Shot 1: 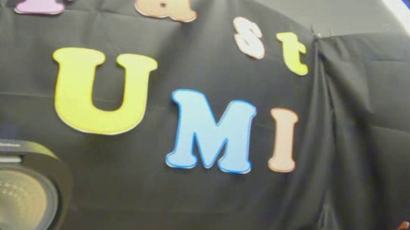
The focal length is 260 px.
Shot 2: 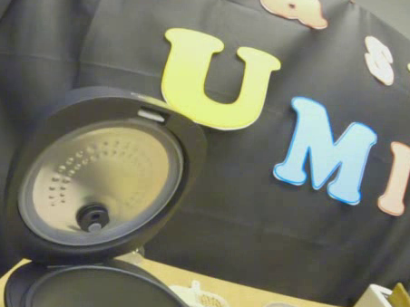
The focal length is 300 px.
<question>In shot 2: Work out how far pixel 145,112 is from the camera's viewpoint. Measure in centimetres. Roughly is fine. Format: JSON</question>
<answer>{"answer_cm": 29}</answer>
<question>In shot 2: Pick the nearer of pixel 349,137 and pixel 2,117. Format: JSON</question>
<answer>{"answer": "pixel 2,117"}</answer>
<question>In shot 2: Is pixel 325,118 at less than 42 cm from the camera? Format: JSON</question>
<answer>{"answer": false}</answer>
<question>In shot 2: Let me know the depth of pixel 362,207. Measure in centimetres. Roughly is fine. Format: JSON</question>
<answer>{"answer_cm": 94}</answer>
